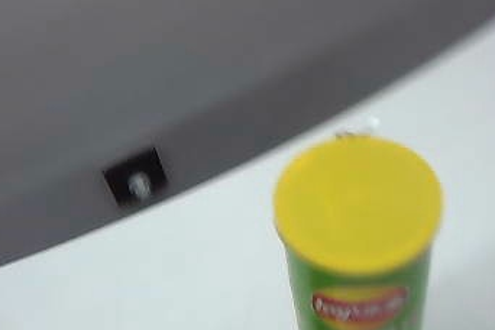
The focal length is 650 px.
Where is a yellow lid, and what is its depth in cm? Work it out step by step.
Position in the image: (358, 197)
Opposite edges: (274, 205), (440, 205)
Apparent size = 440 - 274 = 166 px
Actual size ≈ 7.0 cm
Depth = focal length * actual size / apparent size = 650 * 7.0 / 166 = 27.4 cm
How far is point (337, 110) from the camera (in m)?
1.116
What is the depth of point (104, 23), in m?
0.826
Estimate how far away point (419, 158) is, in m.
0.290
